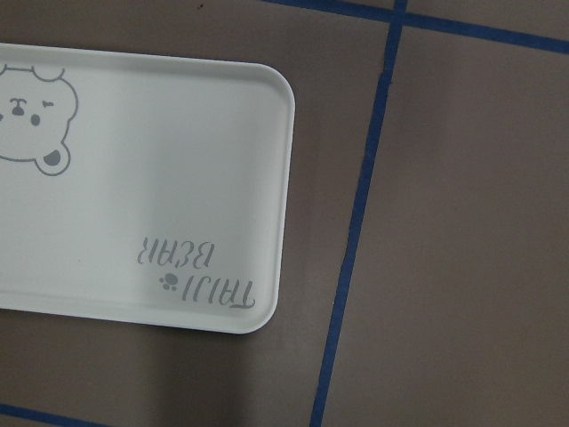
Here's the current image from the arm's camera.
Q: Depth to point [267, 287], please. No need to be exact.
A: I'd say 0.35 m.
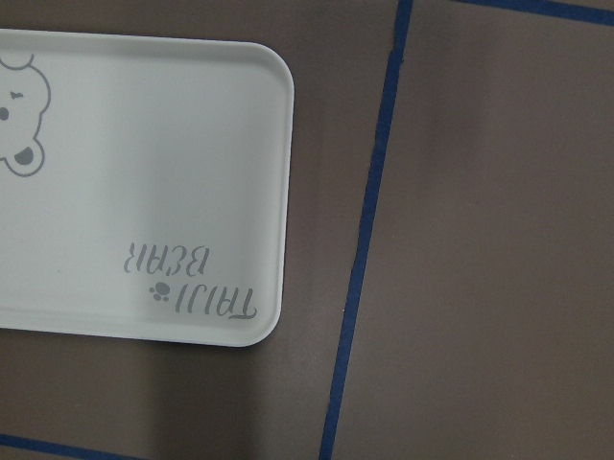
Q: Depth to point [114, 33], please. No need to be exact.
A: I'd say 0.32 m.
